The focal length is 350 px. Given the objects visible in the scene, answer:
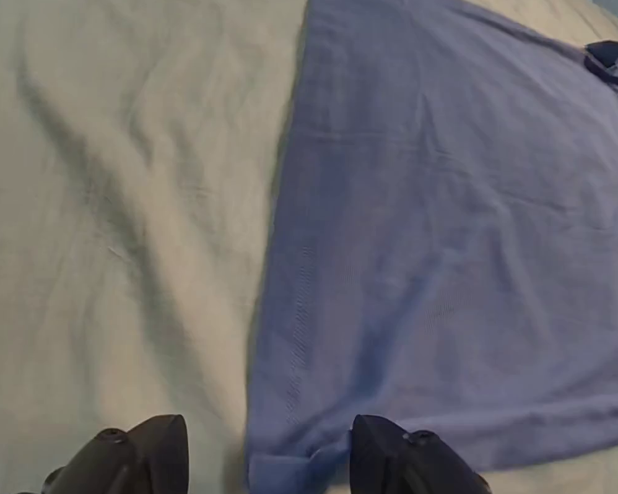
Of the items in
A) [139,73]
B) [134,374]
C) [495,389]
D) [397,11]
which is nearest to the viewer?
[134,374]

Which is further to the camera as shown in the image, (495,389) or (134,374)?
(495,389)

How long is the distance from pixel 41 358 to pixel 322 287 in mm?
142

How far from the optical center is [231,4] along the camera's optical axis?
26.8cm

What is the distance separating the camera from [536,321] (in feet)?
0.587

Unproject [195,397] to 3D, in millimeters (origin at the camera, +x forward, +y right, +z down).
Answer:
(139, -49, 66)

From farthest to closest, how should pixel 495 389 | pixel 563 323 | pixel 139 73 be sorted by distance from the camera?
pixel 139 73
pixel 563 323
pixel 495 389

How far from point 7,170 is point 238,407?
20.7cm

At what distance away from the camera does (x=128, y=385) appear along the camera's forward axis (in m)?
0.134

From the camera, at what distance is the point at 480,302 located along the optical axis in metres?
0.177

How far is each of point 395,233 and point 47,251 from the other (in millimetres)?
186

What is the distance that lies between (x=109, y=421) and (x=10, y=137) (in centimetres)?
20.7

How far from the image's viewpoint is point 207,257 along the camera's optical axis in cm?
16.5

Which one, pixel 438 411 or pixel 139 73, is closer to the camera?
pixel 438 411

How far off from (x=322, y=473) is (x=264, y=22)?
12.45 inches

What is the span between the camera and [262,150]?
19.6 centimetres

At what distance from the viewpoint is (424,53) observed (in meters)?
0.269

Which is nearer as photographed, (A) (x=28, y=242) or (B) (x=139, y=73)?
(A) (x=28, y=242)

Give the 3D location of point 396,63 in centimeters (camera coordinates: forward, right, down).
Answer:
(25.4, 7.2, -14.7)

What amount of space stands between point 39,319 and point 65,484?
0.116 meters

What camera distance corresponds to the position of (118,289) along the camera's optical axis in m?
0.151

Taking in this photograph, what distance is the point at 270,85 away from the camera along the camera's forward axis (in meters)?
0.222

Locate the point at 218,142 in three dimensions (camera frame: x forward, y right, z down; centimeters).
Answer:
(19.5, -5.2, -6.2)
